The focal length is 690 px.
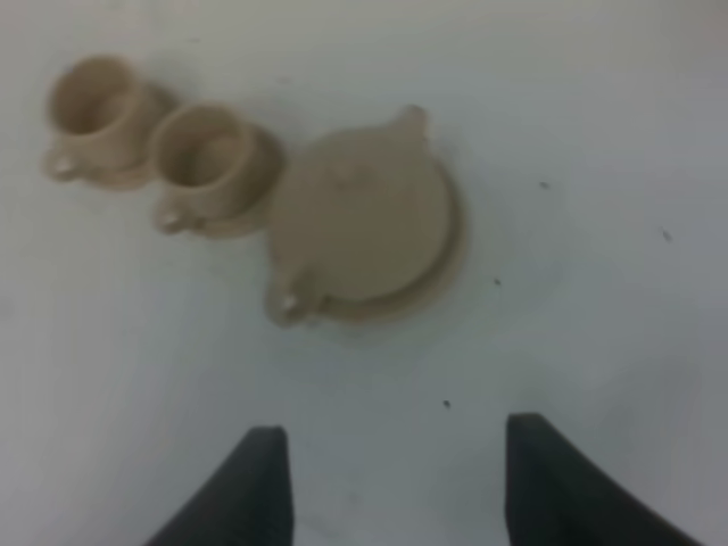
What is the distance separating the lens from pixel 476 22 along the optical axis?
1.422 ft

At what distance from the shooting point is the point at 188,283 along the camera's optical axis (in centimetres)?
38.5

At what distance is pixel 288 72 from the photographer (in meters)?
0.427

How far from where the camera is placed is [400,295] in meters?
0.357

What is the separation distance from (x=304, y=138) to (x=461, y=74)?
0.333 feet

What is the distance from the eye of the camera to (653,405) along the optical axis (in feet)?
1.095

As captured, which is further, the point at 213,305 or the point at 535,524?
the point at 213,305

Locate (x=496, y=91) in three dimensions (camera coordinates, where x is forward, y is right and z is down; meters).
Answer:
(0.408, 0.076, -0.107)

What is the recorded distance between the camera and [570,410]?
338 millimetres

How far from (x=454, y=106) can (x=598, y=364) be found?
0.168 meters

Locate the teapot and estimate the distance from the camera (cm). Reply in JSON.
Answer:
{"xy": [364, 215], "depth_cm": 32.1}

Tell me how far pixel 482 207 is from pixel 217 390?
17.2 centimetres

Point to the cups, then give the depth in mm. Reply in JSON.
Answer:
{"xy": [97, 101], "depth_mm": 407}

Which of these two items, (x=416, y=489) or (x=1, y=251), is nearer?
(x=416, y=489)

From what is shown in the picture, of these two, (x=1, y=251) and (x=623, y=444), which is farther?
(x=1, y=251)

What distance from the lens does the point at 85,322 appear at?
385mm

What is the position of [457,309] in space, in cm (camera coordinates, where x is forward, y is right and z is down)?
(36.0, 4.8, 1.9)

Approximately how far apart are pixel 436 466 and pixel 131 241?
0.694 feet

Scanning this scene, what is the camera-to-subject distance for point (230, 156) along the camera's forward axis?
397 millimetres
